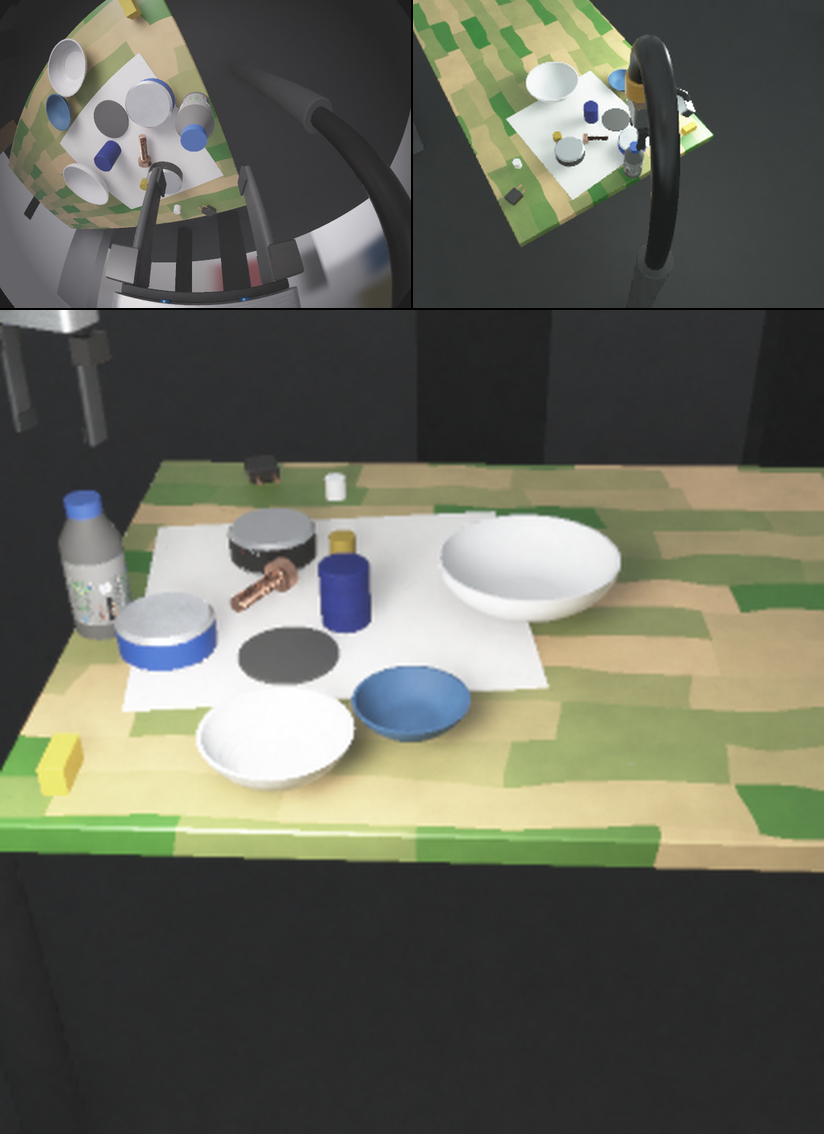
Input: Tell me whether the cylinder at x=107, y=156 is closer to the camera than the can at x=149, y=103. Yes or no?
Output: No.
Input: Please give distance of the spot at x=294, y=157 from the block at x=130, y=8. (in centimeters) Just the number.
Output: 180.1
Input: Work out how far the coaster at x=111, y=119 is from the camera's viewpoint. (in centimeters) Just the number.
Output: 26.7
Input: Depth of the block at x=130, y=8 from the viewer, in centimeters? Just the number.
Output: 13.6
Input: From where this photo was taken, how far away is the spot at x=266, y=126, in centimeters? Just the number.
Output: 129.5
